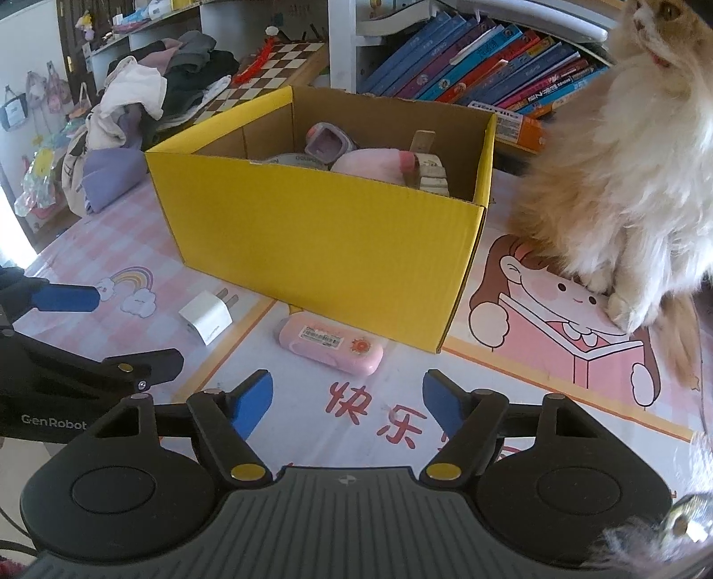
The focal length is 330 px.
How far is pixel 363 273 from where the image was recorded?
196mm

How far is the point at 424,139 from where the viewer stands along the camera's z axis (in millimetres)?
289

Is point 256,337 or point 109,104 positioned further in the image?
point 109,104

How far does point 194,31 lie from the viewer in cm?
50.5

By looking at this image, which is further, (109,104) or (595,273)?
(109,104)

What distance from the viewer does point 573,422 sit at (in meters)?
0.069

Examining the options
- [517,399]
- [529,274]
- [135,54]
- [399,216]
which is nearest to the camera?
[399,216]

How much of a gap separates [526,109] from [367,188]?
0.459 m

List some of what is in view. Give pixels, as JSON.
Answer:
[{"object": "fluffy cream long-haired cat", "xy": [624, 177]}]

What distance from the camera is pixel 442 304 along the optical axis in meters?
0.188

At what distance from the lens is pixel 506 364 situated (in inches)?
8.50

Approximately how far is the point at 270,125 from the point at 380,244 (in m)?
0.244

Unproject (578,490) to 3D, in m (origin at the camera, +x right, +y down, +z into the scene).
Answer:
(0.043, 0.036, 0.042)

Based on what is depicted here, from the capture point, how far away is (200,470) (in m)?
0.054

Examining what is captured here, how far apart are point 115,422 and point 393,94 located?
62.0 cm

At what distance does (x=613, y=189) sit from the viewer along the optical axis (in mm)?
185

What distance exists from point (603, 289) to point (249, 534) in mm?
347

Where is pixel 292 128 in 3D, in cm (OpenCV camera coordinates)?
(-6.5, -20.5, 36.5)
